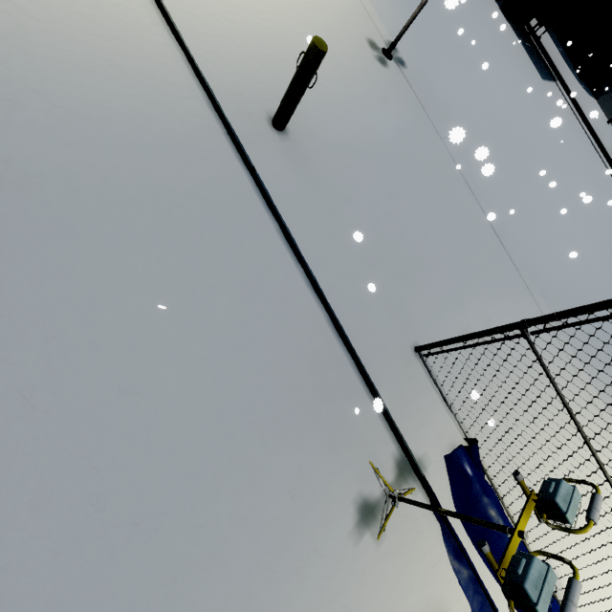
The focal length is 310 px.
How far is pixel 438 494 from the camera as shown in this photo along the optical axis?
3.75 meters

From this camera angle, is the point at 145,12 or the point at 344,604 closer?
the point at 344,604

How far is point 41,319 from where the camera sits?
250 centimetres

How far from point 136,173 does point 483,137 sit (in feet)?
30.8

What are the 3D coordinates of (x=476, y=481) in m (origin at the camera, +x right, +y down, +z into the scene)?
(2.15, 2.21, 3.85)

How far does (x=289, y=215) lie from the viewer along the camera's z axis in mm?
3943

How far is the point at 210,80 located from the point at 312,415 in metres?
4.39

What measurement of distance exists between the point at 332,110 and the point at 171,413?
16.7ft

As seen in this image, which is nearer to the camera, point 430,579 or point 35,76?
point 35,76

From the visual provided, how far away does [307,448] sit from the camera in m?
3.27

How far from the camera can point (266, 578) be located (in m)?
2.73

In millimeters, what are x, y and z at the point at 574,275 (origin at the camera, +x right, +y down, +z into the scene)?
(7821, -878, 8922)

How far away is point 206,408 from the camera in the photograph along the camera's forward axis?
2906 mm

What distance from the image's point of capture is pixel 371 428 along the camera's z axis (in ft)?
12.3

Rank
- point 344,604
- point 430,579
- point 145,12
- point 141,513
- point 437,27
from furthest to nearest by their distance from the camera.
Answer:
point 437,27
point 145,12
point 430,579
point 344,604
point 141,513

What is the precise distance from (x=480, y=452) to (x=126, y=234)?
17.3 ft

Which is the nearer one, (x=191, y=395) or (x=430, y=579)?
(x=191, y=395)

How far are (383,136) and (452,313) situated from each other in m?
3.44

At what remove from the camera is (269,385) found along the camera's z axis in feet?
10.7

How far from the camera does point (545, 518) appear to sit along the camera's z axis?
2.38 meters

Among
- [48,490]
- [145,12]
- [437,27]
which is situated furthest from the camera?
[437,27]

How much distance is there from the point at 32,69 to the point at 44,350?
2871 mm

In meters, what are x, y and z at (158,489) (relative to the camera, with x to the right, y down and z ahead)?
(-1.23, 1.52, 2.54)
